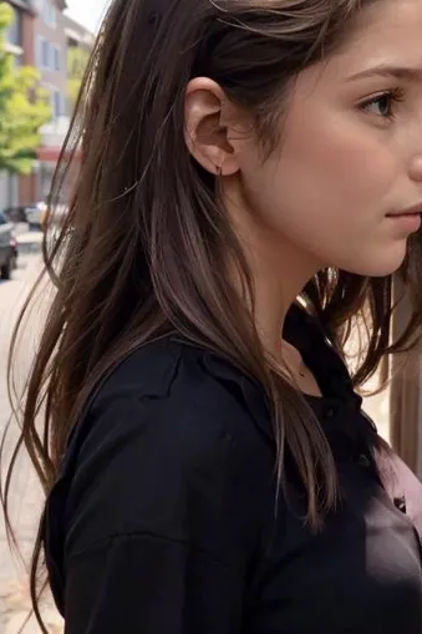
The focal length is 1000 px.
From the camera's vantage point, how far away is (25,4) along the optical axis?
140ft

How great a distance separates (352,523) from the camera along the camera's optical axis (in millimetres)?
1085

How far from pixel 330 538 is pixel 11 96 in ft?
97.0

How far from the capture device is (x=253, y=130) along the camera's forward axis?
1124 mm

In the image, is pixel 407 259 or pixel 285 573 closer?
pixel 285 573

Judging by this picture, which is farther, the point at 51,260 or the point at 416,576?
the point at 51,260

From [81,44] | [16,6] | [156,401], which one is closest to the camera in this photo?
[156,401]

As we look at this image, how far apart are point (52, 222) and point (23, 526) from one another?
452 cm

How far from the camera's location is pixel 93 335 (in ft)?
4.02

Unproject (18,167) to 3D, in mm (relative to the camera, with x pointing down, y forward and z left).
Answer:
(-4523, 30336, 5840)

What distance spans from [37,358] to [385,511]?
1.59 feet

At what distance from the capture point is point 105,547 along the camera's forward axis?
3.16 ft

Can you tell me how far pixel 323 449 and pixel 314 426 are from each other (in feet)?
0.09

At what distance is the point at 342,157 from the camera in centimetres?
111

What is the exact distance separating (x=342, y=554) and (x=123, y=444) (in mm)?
261

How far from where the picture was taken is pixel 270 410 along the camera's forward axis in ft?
3.48

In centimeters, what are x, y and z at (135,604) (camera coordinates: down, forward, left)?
(27, 96, 7)

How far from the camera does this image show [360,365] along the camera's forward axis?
5.73ft

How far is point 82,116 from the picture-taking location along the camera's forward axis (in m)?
1.30

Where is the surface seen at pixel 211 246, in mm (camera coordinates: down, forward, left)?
(-82, 1153, 0)

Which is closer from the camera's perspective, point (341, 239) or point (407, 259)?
point (341, 239)

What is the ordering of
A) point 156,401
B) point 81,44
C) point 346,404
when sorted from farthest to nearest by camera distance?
point 81,44 > point 346,404 > point 156,401

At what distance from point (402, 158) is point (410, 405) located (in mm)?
3090
